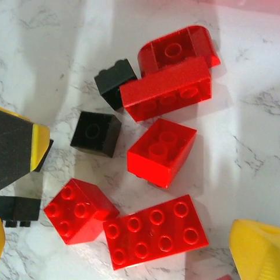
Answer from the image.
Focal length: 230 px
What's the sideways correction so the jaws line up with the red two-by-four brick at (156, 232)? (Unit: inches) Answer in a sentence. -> With respect to the gripper tips, the lateral displacement of the red two-by-four brick at (156, 232) is 1.0 inches right.
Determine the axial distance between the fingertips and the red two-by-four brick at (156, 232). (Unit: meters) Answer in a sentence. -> Only counting the approach direction, the red two-by-four brick at (156, 232) is forward of the fingertip plane by 0.038 meters.
